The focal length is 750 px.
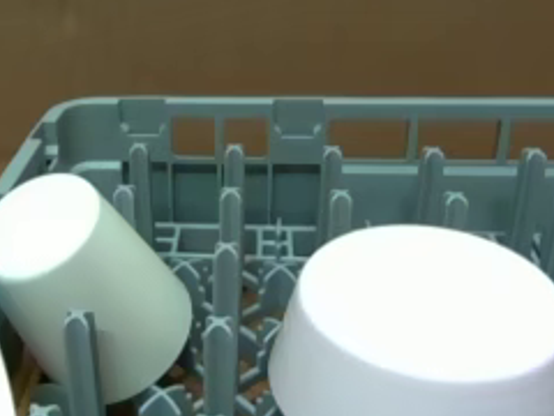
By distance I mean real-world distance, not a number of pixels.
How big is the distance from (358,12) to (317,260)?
1.059ft

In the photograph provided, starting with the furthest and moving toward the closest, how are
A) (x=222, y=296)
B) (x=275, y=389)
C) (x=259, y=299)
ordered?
(x=259, y=299) > (x=222, y=296) > (x=275, y=389)

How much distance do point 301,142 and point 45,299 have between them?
0.731 feet

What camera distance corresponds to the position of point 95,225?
0.942 feet

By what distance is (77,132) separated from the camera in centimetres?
45.3

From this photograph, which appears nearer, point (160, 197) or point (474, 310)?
point (474, 310)

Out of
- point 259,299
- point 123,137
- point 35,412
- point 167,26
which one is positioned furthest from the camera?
point 167,26

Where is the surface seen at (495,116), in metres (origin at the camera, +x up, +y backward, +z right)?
(0.053, -0.457, 0.123)

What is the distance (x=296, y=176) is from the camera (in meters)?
0.47

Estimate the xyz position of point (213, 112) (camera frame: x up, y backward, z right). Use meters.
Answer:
(0.058, -0.457, -0.040)

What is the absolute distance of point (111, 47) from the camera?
0.59 metres

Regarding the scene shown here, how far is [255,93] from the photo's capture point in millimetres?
611

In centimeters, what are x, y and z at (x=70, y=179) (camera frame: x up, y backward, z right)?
(1.2, -30.6, -8.7)

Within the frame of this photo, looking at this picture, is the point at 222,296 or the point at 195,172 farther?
the point at 195,172

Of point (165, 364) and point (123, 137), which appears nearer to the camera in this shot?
point (165, 364)

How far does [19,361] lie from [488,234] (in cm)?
29.3

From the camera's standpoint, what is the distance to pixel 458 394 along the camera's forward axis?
0.847 feet

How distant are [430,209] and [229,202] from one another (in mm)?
150

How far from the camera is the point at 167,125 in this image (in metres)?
0.46

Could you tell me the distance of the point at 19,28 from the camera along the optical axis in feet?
1.89

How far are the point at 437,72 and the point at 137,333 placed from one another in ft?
1.25

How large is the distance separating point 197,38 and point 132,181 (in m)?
0.17

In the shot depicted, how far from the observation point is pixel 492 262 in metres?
0.31
